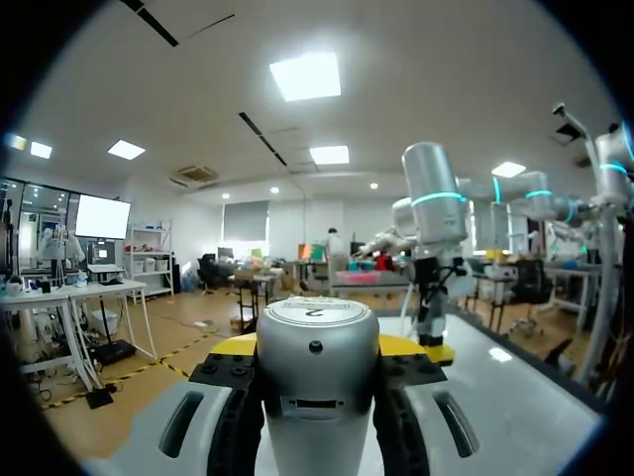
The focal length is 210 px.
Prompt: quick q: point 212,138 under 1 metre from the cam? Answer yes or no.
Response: no

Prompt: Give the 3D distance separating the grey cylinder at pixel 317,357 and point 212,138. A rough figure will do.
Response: 3.2 metres

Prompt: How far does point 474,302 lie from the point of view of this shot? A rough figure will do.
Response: 2.2 metres

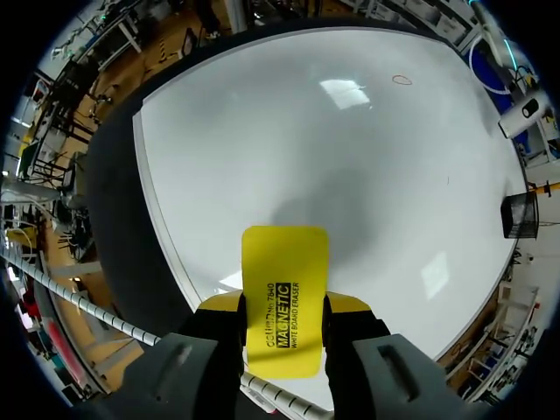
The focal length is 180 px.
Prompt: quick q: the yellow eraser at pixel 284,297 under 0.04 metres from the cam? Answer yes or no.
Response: no

